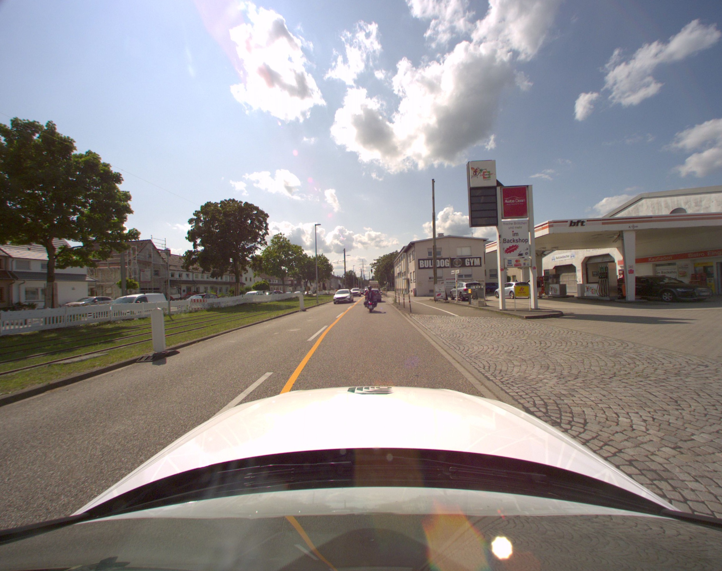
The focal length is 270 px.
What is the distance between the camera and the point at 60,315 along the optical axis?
12.8 m

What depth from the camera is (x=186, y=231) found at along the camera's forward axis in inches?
1129

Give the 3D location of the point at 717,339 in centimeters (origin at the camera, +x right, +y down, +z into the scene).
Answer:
(798, 123, 614)

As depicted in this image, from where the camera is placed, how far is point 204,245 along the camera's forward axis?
91.0 ft

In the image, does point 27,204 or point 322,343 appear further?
point 27,204

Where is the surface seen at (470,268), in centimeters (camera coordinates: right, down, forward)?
(1430, -215, 3714)

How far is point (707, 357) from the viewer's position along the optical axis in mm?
4674

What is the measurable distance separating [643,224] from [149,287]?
177ft

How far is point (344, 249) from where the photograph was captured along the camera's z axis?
58134 mm

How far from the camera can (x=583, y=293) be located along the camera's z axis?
1961cm

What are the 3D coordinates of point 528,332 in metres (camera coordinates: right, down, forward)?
(4.63, 1.36, 7.72)

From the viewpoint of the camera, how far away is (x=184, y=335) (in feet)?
32.1

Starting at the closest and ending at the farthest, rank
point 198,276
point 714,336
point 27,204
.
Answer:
point 714,336 < point 27,204 < point 198,276

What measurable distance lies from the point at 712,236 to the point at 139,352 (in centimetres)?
3114

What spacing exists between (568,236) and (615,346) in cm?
1508

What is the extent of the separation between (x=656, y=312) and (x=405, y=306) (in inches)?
476

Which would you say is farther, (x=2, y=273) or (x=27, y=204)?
(x=2, y=273)

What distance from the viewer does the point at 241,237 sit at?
28.3 metres

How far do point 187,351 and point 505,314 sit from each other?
11752mm

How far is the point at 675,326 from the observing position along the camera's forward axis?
7.91 m

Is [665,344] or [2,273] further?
[2,273]

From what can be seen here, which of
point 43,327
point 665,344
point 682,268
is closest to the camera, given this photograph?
point 665,344

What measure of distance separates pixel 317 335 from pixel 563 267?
3547cm
